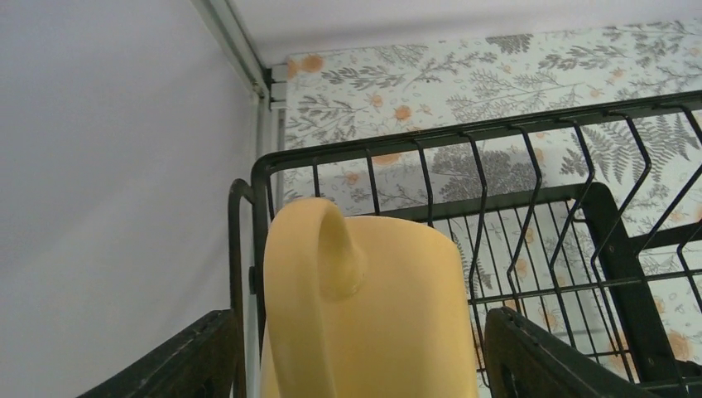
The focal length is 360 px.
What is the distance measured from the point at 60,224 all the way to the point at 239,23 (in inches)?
12.65

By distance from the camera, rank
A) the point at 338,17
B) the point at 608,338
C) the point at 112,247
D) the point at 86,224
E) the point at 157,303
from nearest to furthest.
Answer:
the point at 86,224 < the point at 112,247 < the point at 157,303 < the point at 608,338 < the point at 338,17

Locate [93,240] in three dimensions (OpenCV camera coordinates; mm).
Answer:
(-158, 26, 216)

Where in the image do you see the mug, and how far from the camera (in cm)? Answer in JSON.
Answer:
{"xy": [389, 315], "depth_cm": 10.8}

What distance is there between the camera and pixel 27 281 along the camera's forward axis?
0.574 feet

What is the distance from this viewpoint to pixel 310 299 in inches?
3.17

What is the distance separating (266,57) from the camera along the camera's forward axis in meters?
0.49

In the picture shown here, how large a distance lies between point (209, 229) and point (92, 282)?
0.15 m

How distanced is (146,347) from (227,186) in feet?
0.66

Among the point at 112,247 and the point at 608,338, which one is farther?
the point at 608,338

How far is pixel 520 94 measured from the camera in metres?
0.44

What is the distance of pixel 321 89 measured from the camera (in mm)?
468

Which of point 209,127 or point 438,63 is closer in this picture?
point 209,127

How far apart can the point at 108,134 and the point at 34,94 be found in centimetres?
5.1

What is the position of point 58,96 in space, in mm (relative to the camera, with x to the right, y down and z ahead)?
(-164, -56, 197)

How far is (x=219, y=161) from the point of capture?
400 millimetres

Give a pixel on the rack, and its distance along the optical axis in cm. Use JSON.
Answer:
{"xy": [463, 133], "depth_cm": 16.8}

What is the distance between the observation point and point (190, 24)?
0.35m

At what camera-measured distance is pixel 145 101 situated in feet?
0.90
